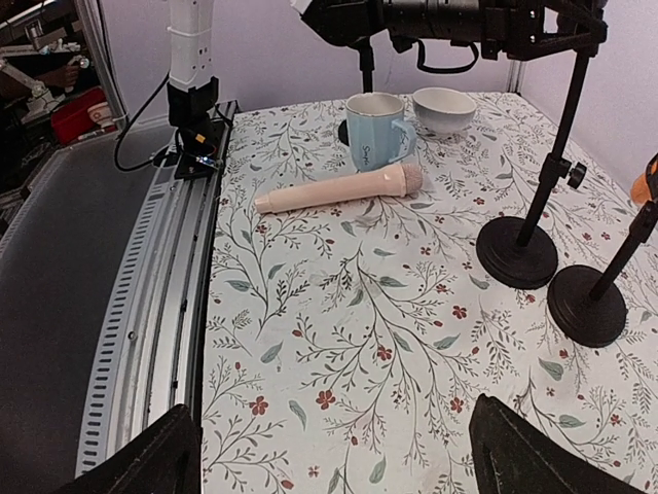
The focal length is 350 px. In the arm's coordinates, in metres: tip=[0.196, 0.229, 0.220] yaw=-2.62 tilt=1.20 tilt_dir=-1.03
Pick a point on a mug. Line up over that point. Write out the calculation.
Mug: at (377, 128)
Going straight down, the gripper lands at: (346, 483)
Error right in the image ≈ 0.060 m
Error up in the image ≈ 0.397 m
Image right, in the arm's axes = (cos(yaw), sin(yaw)) = (cos(-2.62), sin(-2.62)) = (-0.867, -0.498)
Image up, in the arm's axes = (-sin(yaw), cos(yaw)) = (0.498, -0.867)
Move = error right · image right + error up · image up = 0.060 · (-0.867, -0.498) + 0.397 · (0.498, -0.867) = (0.146, -0.374) m
Target = tip + move = (0.196, 0.229) + (0.146, -0.374) = (0.342, -0.145) m
Distance to move = √(0.146² + (-0.374)²) = 0.401 m
Lined up before moving (within 0.02 m)? 0.401 ≥ 0.02, so no
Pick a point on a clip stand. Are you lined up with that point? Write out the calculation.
Clip stand: at (586, 301)
Going straight down, the gripper lands at: (346, 483)
Error right in the image ≈ 0.284 m
Error up in the image ≈ 0.148 m
Image right, in the arm's axes = (cos(yaw), sin(yaw)) = (cos(-2.62), sin(-2.62)) = (-0.867, -0.498)
Image up, in the arm's axes = (-sin(yaw), cos(yaw)) = (0.498, -0.867)
Move = error right · image right + error up · image up = 0.284 · (-0.867, -0.498) + 0.148 · (0.498, -0.867) = (-0.173, -0.270) m
Target = tip + move = (0.196, 0.229) + (-0.173, -0.270) = (0.023, -0.041) m
Distance to move = √((-0.173)² + (-0.270)²) = 0.321 m
Lined up (within 0.02 m)? 0.321 ≥ 0.02, so no
